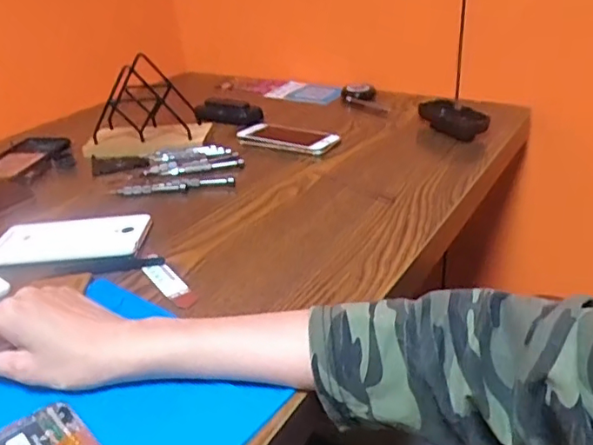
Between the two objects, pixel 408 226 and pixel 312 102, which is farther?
pixel 312 102

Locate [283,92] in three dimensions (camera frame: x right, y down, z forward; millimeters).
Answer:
(-24, -233, 1017)

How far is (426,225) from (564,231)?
20.76 inches

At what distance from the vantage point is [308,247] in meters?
0.53

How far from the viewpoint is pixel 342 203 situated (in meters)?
0.61

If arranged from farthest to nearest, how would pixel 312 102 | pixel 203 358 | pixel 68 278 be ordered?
pixel 312 102
pixel 68 278
pixel 203 358

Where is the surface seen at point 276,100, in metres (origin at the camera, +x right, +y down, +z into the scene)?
(-0.036, -0.213, 0.985)

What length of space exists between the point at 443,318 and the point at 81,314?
9.58 inches

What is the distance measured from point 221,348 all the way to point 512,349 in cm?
18.1

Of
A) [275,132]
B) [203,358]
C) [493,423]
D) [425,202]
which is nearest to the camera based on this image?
[493,423]

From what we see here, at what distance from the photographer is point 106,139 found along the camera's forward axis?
79.1 centimetres

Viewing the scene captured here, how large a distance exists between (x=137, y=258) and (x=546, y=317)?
1.152 feet

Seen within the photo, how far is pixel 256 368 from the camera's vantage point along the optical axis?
1.204 feet

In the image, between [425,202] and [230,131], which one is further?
[230,131]

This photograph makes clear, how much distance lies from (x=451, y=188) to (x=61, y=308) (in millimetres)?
431

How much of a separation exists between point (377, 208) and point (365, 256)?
0.10 m

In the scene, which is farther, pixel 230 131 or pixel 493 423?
pixel 230 131

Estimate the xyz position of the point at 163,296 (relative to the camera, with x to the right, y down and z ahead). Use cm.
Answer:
(-11.3, 6.3, 48.2)

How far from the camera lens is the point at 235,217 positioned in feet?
1.97

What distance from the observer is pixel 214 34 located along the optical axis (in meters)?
1.17

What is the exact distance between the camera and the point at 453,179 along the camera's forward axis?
652mm

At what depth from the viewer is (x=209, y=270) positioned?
51.2cm

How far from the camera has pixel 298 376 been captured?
1.194 ft
